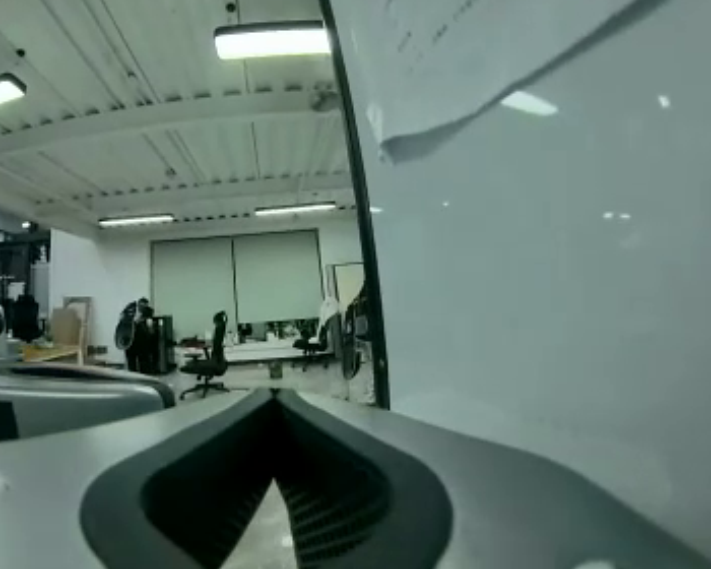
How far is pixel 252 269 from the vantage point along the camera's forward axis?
4.524 m

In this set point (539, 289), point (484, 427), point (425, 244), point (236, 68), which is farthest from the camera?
point (236, 68)

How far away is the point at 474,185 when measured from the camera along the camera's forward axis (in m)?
0.144

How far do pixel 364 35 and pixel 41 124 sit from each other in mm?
3241

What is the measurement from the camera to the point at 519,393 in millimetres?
134

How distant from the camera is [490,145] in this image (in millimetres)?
129

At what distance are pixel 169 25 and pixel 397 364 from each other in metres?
2.157

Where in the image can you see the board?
(659,297)

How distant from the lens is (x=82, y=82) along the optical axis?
1357mm

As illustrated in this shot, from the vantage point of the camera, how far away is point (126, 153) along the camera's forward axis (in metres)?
2.453

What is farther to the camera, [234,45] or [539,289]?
[234,45]

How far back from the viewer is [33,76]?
107.9 centimetres

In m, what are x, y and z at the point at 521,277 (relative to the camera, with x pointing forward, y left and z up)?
(0.128, -0.070, 0.002)

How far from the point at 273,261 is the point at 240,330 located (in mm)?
1201

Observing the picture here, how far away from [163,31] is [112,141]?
153.1 cm

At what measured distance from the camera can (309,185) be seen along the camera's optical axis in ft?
12.959

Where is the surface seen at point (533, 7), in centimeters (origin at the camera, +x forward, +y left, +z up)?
(8.5, -7.5, 10.0)

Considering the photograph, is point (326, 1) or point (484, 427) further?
point (326, 1)
